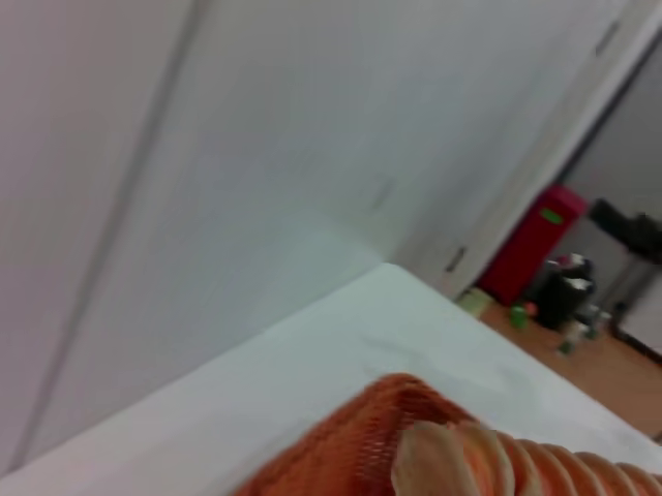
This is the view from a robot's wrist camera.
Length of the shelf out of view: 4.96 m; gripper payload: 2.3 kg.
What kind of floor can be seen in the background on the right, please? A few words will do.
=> A brown floor
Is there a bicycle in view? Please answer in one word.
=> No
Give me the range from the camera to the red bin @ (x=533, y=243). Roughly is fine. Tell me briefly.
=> Approximately 2803 mm.
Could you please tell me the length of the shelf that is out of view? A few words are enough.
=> 4.96 m
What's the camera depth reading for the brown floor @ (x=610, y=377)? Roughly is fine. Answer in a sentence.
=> I'd say 2832 mm.
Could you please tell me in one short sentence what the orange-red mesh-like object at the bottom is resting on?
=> The orange-red mesh-like object is on a white surface.
